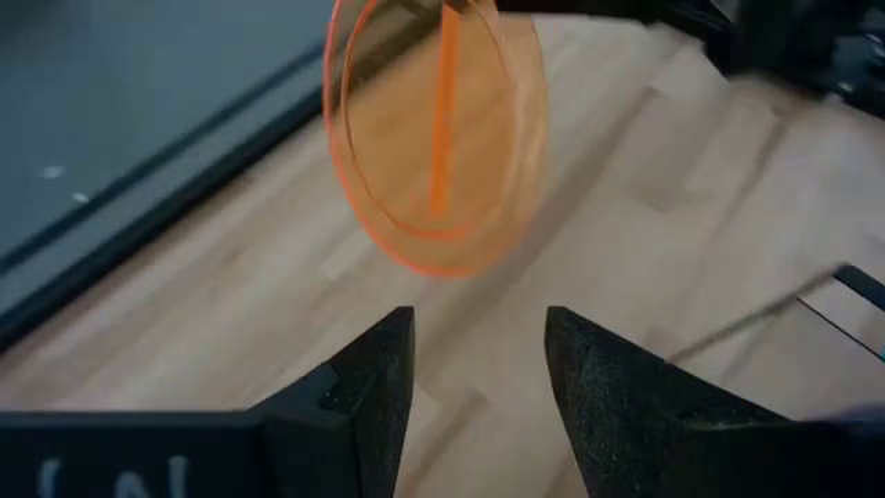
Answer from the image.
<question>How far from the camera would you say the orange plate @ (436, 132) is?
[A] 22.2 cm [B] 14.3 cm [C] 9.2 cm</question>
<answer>A</answer>
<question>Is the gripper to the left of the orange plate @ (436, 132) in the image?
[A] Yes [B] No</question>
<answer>B</answer>
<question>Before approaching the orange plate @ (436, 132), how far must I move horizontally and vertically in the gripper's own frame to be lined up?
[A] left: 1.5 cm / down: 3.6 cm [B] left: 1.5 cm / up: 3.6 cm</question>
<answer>B</answer>
